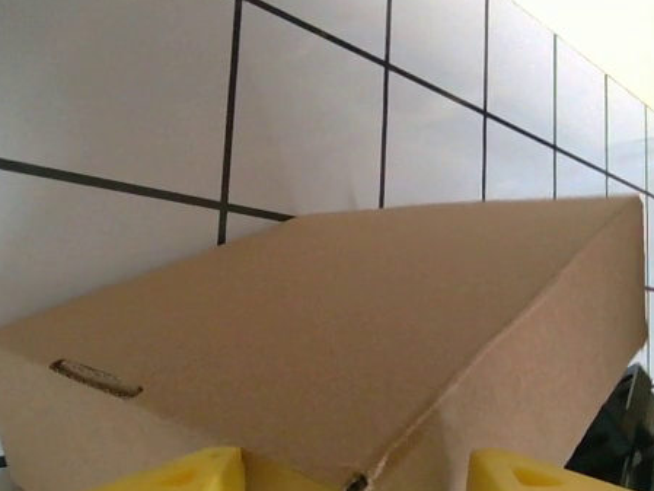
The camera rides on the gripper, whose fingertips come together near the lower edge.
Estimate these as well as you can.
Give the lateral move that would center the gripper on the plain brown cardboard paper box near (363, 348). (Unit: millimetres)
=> 2 millimetres to the right
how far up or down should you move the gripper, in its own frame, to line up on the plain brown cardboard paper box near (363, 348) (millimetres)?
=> 2 millimetres up
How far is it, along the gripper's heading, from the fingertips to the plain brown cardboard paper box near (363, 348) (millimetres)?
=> 32 millimetres
